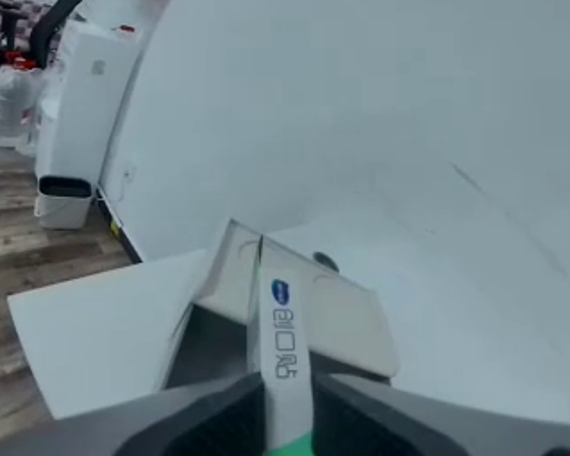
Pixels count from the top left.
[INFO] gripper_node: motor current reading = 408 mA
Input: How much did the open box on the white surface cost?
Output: Can't tell from the photo.
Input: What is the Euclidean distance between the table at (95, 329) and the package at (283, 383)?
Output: Roughly 7.5 inches in a straight line.
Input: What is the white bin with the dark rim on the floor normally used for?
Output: It is normally used for collecting trash.
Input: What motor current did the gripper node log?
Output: The gripper node logged a motor current of 408 mA.
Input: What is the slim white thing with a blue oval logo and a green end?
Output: It is a slim printed package with Chinese characters on it.
